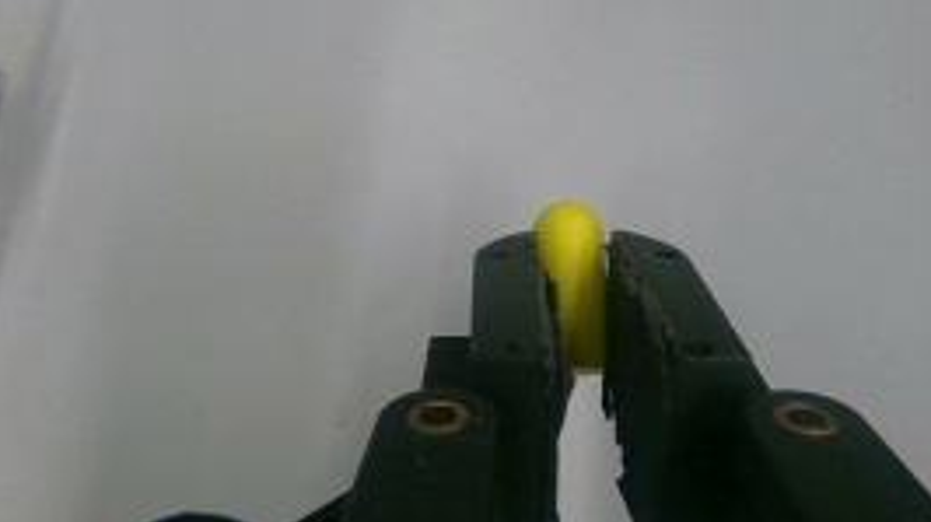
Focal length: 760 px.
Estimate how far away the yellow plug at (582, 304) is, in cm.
9.5
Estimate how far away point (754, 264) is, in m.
0.158
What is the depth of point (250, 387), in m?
0.149
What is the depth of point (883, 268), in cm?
15.9
